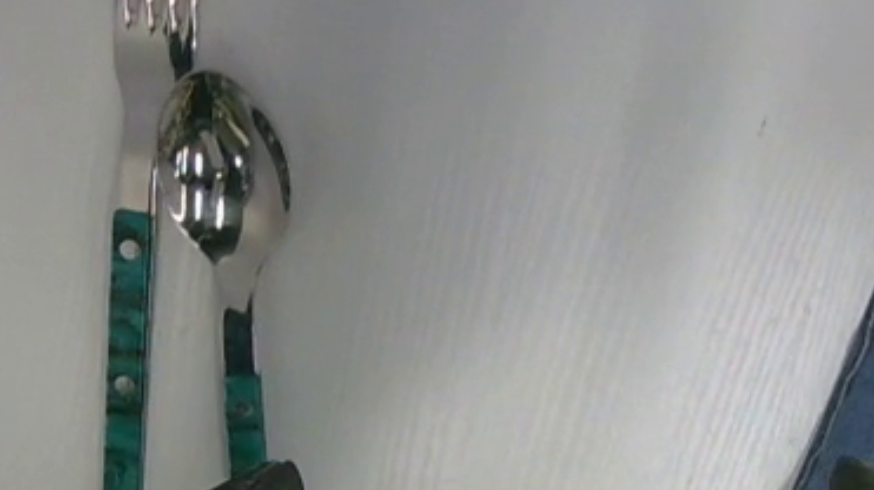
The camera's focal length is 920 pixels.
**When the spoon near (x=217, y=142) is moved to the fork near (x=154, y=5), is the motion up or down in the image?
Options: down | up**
up

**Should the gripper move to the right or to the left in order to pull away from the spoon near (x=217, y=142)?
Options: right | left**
right

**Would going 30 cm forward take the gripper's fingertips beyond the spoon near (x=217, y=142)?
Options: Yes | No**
Yes

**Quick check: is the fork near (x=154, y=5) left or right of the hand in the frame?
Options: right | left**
left

